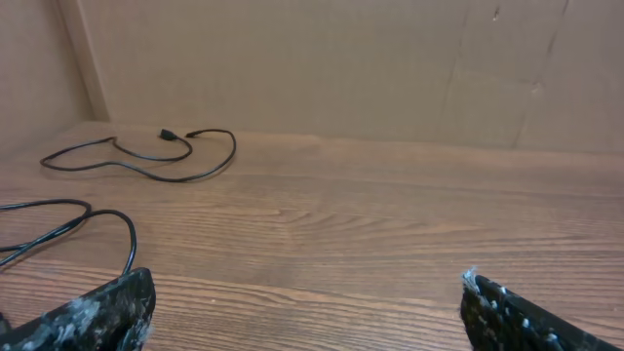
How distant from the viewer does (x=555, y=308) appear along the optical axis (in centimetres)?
28.6

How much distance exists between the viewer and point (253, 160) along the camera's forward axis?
1.738 ft

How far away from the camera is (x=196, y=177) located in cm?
47.2

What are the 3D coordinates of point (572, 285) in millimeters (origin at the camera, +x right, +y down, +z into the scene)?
(257, 108, 310)

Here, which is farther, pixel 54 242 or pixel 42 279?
pixel 54 242

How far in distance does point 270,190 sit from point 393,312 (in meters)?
0.24

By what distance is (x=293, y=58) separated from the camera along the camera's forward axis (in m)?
0.56

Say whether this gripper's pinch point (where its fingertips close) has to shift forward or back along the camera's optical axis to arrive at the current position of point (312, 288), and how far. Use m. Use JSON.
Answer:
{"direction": "forward", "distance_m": 0.207}

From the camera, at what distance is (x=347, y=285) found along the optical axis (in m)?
0.31

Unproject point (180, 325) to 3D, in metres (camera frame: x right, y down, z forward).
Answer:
(-0.112, 0.126, 0.265)

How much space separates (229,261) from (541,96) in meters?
0.58

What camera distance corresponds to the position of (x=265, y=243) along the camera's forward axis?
0.35 metres

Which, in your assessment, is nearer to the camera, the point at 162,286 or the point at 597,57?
the point at 162,286

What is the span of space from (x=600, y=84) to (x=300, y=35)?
51.3 cm

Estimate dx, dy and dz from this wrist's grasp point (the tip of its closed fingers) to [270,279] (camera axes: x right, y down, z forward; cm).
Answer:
(-4.1, 6.7, 21.5)

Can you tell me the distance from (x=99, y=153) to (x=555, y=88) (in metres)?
0.79

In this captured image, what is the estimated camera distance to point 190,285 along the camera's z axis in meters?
0.30

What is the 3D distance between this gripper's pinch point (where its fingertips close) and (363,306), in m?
0.21

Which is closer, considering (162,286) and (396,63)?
(162,286)

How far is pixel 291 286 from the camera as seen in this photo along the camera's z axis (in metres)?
0.30

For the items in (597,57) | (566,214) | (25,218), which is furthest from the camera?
(597,57)

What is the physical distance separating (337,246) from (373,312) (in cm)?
8.9

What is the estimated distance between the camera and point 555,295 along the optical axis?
0.982 ft

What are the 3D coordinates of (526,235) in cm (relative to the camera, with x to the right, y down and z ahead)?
(25.6, 7.0, 37.5)

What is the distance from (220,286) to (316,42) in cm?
42.6

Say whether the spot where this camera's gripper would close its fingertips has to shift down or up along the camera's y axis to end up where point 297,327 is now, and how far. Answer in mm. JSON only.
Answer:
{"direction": "down", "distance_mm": 94}

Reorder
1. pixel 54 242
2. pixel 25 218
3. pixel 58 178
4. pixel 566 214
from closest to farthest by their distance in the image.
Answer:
pixel 54 242 → pixel 25 218 → pixel 566 214 → pixel 58 178
